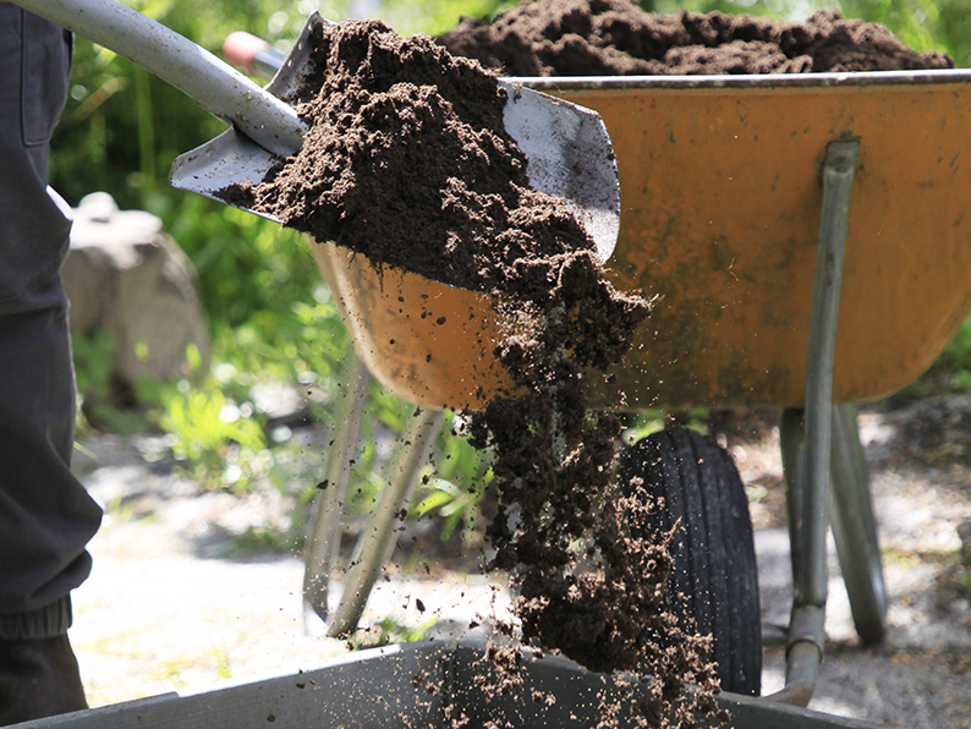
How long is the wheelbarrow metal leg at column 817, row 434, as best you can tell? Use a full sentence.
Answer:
From one end to the other, the wheelbarrow metal leg at column 817, row 434 is roughly 0.63 metres.
